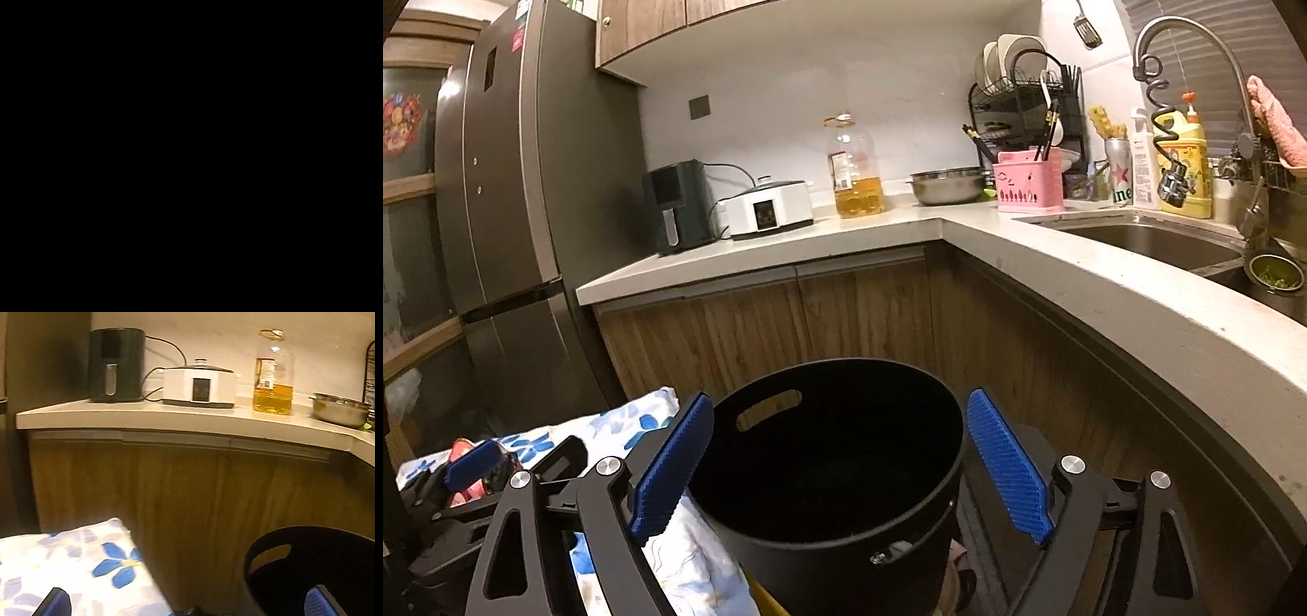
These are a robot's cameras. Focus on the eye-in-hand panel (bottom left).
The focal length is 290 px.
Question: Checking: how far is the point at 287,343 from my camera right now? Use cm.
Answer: 118.2 cm

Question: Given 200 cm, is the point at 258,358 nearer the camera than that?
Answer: Yep

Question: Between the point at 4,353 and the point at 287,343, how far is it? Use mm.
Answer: 1122 mm

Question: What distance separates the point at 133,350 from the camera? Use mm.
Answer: 1056 mm

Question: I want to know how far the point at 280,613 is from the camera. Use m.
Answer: 0.341 m

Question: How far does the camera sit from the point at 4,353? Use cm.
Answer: 66.2 cm

